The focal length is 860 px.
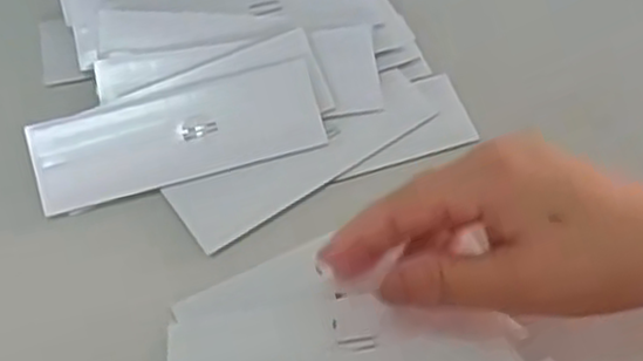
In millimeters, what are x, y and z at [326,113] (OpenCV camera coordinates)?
(2, -33, 422)

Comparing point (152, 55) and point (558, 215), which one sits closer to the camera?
point (558, 215)

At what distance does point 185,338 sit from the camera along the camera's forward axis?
361mm

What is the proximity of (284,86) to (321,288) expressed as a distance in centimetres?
10.3

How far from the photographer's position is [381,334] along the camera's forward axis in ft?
1.169

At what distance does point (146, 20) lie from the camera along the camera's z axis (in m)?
0.433

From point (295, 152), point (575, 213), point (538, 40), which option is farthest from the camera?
point (538, 40)

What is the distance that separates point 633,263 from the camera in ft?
0.986

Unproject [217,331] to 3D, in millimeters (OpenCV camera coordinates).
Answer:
(-44, 63, 363)

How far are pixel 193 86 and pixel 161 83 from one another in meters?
0.016

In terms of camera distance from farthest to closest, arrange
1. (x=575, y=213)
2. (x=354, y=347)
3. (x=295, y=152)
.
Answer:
(x=295, y=152), (x=354, y=347), (x=575, y=213)

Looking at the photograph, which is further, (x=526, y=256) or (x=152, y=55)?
(x=152, y=55)

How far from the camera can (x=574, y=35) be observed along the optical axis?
0.719 meters

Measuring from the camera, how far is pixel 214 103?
16.26 inches

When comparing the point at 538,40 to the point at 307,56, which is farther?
the point at 538,40

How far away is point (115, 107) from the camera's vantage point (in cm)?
40.9

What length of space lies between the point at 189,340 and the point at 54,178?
0.102m

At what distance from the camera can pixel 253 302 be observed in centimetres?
37.5

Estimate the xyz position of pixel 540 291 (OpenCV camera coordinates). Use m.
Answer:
(0.078, 0.039, 0.308)

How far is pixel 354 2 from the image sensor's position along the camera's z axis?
44.7 cm

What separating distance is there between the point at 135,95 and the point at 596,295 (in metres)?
0.229

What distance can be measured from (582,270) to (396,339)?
0.085m

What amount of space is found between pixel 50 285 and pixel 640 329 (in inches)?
10.70
